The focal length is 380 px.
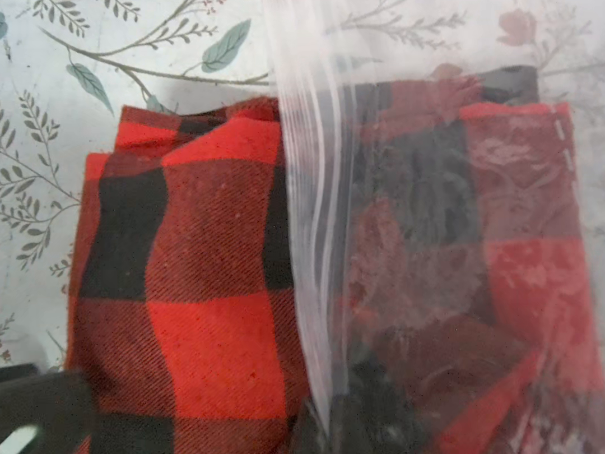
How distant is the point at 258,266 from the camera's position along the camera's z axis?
0.452 feet

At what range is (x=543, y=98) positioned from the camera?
0.138m

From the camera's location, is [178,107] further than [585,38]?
Yes

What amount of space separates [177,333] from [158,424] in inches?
1.04

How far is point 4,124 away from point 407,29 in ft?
0.692

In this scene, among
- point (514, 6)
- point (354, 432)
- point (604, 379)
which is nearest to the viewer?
point (354, 432)

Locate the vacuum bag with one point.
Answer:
(306,138)

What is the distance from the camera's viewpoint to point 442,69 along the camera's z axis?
15.0 centimetres

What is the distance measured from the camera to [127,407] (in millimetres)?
122

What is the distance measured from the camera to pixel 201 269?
0.129 meters

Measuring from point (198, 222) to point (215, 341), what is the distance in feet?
0.122

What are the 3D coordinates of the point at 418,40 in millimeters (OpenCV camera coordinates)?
(50, -75, 155)

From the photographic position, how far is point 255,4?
0.586ft

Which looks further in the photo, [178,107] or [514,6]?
[178,107]

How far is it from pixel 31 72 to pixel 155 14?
75 mm

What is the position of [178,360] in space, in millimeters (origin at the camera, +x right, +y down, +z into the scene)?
(-38, 39, 123)

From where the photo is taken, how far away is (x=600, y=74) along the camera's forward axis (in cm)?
13.4

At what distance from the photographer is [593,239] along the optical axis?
0.422 ft
